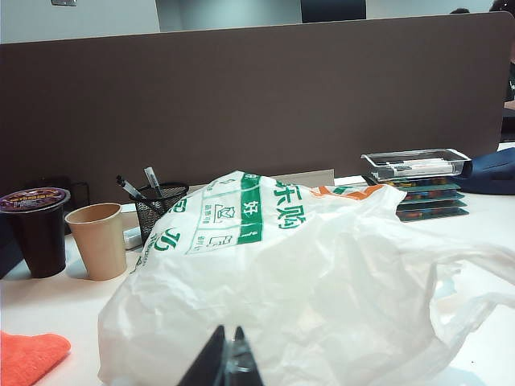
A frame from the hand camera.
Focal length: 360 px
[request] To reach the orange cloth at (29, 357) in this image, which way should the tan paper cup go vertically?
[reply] down
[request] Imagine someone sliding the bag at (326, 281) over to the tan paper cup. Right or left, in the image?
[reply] left
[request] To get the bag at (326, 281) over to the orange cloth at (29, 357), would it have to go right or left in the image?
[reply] left
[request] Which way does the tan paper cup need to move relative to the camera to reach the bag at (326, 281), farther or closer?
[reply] closer
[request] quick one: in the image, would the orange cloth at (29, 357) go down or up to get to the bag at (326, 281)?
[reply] up
